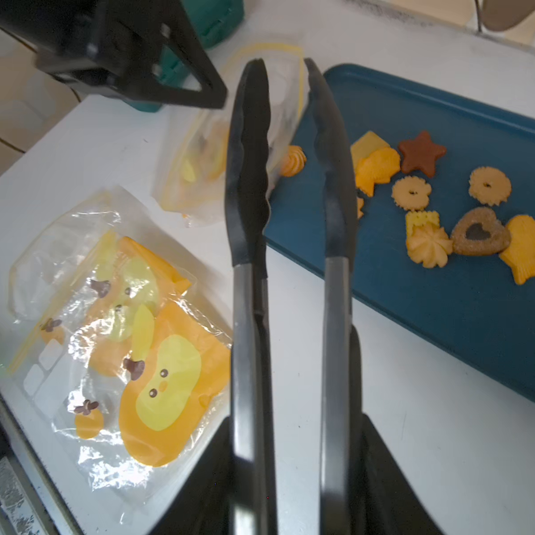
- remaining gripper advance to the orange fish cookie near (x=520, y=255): 20 cm
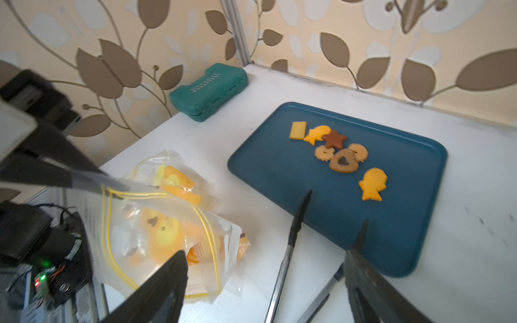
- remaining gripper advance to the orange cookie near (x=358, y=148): 28 cm
